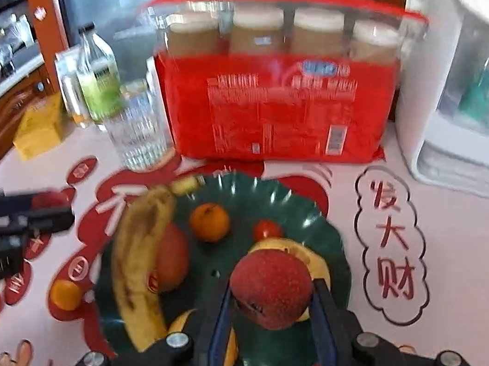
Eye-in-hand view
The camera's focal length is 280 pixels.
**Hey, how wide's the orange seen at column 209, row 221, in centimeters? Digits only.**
3.8

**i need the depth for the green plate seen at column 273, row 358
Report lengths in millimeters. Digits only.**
206

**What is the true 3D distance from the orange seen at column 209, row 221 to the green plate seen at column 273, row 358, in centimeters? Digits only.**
13.8

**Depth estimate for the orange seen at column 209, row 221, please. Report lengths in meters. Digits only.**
0.265

